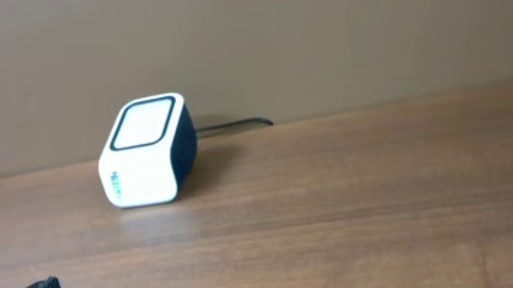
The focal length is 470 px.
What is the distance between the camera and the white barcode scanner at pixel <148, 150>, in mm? ~513 millimetres
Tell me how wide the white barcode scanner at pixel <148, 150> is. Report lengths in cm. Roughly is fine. ~12 centimetres
